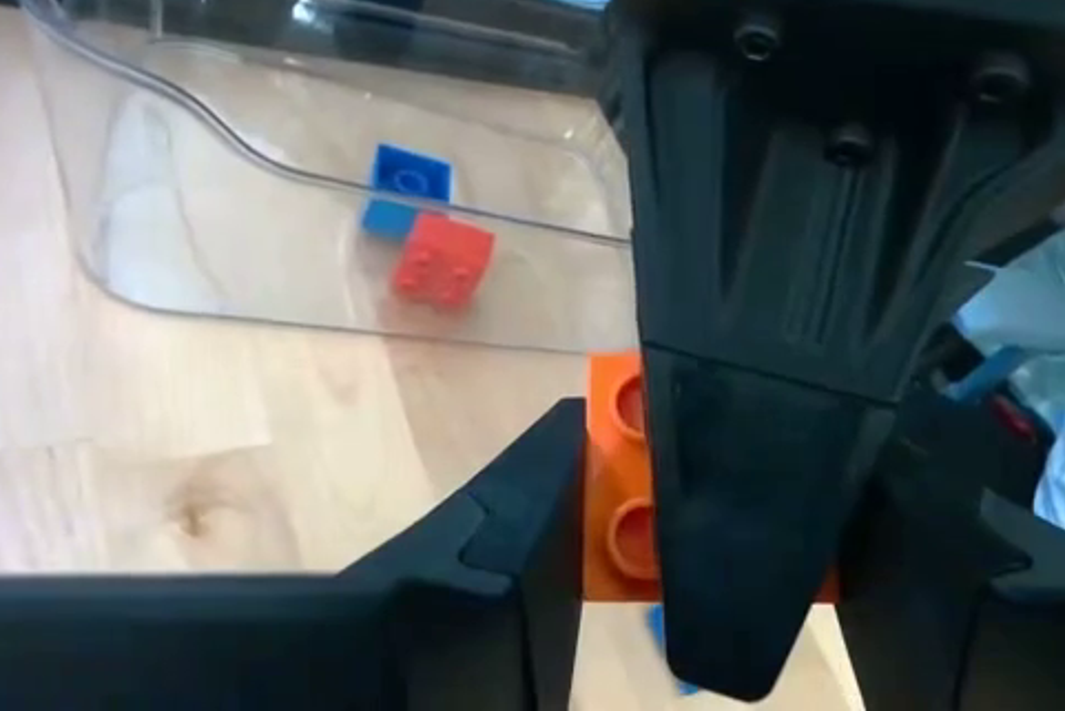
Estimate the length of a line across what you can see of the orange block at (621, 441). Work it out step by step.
Real size: about 3.2 cm
Edge pixels: (621, 353), (621, 601)
Size in the image = 601 - 353 = 248 px
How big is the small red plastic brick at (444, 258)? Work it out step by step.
Real size: about 3.7 cm
Edge pixels: (429, 302), (457, 222)
Size in the image = sqrt((457 - 429)^2 + (302 - 222)^2) = 85 px
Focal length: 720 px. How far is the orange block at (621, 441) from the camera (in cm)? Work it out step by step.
Distance = focal length * real size / size in the image = 720 * 3.2 / 248 = 9.3 cm
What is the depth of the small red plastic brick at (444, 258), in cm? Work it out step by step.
Distance = focal length * real size / size in the image = 720 * 3.7 / 85 = 31.3 cm
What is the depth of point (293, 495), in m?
0.235
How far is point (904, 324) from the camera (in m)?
0.079
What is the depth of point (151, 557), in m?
0.205
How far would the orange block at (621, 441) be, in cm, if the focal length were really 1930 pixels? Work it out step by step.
Distance = focal length * real size / size in the image = 1930 * 3.2 / 248 = 24.9 cm
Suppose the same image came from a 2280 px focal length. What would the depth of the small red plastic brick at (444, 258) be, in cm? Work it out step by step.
Distance = focal length * real size / size in the image = 2280 * 3.7 / 85 = 99.2 cm
